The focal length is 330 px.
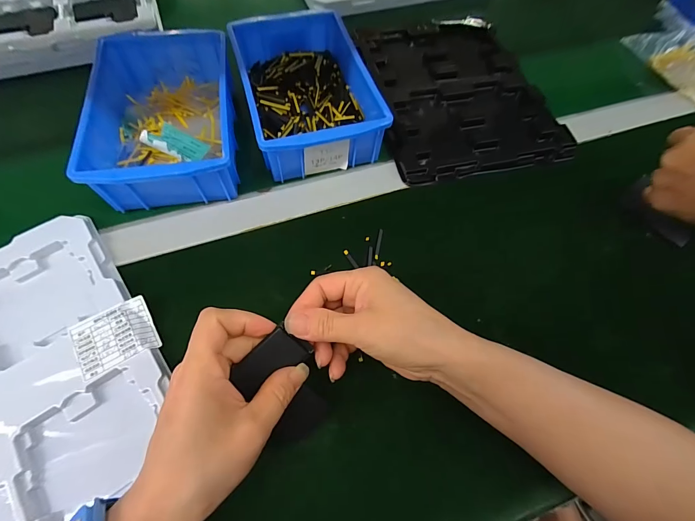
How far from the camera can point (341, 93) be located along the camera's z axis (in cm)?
41.6

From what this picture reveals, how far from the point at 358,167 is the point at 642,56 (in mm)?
499

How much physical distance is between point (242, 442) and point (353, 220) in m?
0.23

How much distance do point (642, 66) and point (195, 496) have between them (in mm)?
759

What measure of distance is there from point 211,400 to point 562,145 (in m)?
0.45

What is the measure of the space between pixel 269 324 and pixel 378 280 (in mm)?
80

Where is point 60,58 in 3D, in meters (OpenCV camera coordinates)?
(-0.360, -0.254, 0.419)

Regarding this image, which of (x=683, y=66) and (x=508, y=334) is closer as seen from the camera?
(x=508, y=334)

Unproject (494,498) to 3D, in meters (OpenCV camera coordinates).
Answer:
(0.109, 0.176, 0.247)

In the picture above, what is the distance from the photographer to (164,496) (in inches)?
6.87

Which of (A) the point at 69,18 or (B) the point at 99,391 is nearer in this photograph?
(B) the point at 99,391

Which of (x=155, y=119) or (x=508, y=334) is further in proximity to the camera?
(x=155, y=119)

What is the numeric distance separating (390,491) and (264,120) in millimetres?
384

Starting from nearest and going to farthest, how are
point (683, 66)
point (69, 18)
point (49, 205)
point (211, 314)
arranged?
1. point (211, 314)
2. point (69, 18)
3. point (683, 66)
4. point (49, 205)

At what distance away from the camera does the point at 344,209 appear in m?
0.36

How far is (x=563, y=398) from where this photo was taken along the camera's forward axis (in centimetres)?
20.9

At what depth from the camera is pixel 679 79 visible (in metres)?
0.49

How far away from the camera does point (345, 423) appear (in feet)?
0.86

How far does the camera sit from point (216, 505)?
0.600 feet

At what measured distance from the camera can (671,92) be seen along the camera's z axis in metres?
0.50

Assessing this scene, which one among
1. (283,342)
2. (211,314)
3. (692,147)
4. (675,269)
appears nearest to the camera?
(211,314)

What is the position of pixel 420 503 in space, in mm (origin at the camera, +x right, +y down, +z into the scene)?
(54, 179, 247)

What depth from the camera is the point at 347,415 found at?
26.3cm
